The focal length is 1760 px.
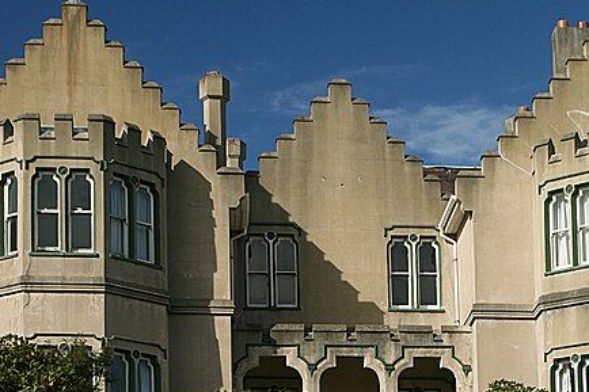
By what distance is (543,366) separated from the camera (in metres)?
39.1

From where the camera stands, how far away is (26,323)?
36.1 meters

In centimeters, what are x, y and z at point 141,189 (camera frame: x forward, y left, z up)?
(3808, 328, 14)

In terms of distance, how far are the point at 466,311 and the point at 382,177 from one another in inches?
160

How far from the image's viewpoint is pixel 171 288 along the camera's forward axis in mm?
38750

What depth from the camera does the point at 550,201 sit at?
39.5 m

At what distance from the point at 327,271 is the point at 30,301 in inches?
347

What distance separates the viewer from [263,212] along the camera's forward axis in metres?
42.4

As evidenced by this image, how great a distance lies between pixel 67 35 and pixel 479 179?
10.1 meters

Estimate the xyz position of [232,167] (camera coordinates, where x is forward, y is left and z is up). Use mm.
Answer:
(42150, 1470, 679)

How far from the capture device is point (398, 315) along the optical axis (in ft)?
139

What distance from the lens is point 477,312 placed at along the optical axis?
39.6 metres

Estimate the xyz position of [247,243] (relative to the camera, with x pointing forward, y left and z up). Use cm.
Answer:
(4243, 112, -114)

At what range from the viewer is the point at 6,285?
3658 cm

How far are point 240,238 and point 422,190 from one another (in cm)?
458

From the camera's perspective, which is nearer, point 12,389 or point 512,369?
point 12,389

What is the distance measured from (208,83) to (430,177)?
5913 mm

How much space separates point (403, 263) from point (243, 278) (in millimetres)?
3893

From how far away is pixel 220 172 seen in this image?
39872mm

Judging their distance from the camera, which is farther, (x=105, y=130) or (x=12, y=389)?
(x=105, y=130)

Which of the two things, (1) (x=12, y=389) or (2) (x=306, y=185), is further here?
(2) (x=306, y=185)
